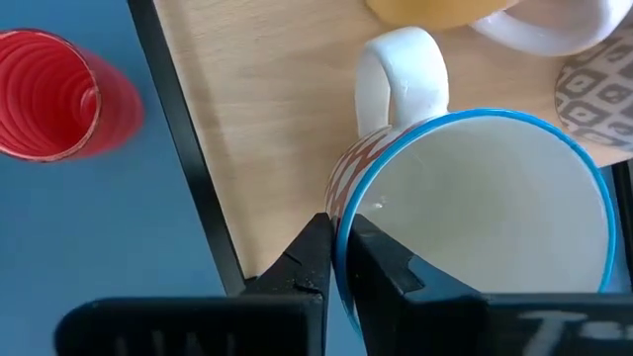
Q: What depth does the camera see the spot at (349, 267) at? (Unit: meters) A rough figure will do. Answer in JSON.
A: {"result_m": 0.09}
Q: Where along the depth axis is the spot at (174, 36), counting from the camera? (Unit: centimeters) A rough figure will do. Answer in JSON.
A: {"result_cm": 18}
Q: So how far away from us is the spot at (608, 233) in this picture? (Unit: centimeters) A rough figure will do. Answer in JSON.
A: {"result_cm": 10}
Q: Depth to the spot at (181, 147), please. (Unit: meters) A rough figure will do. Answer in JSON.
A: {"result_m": 0.15}
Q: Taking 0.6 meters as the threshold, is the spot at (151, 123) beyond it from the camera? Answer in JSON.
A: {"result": false}
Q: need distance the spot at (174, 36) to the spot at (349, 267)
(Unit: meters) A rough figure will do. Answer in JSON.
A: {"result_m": 0.16}
